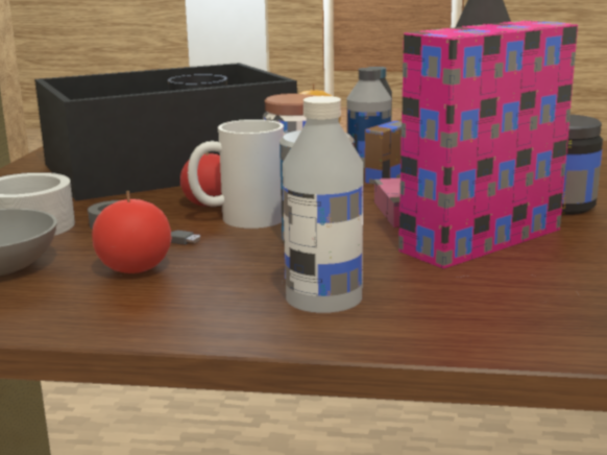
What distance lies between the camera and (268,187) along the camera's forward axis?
90.3cm

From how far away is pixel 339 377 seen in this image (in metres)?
0.621

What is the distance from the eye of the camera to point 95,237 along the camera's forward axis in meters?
0.769

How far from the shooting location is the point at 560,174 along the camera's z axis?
0.863 m

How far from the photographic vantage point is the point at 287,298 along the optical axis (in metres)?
0.724

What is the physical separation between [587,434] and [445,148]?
115.1 centimetres

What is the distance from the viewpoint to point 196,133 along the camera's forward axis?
106.3 centimetres

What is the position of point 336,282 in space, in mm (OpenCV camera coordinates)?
(27, 45, 694)

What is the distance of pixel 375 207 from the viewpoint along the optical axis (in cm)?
97.6

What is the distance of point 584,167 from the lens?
0.913m

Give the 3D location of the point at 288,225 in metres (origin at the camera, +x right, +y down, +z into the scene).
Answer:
(-0.012, -0.001, 0.695)

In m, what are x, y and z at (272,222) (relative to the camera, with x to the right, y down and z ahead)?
(-0.034, -0.005, 0.918)

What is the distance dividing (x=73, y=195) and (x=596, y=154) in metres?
0.611

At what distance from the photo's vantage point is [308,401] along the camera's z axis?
183.8 cm
